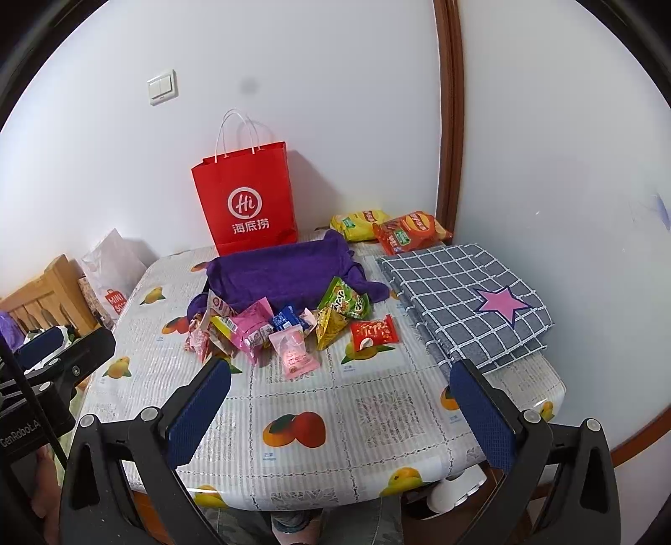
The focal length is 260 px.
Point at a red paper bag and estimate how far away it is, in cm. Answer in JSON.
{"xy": [243, 188], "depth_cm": 54.5}
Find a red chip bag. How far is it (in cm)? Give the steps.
Location: (376, 332)
Endpoints: (352, 337), (394, 327)
Apparent size = sqrt((394 - 352)^2 + (337 - 327)^2) = 43 px
Physical size: about 7.0 cm
Distance = focal length * physical size / apparent size = 260 * 7.0 / 43 = 42.3 cm
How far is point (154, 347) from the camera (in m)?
0.41
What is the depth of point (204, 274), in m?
0.61
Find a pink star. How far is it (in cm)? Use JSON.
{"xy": [502, 301], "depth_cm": 42.0}
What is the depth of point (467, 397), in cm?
8.9
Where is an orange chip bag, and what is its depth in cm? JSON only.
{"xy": [418, 229], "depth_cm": 62.7}
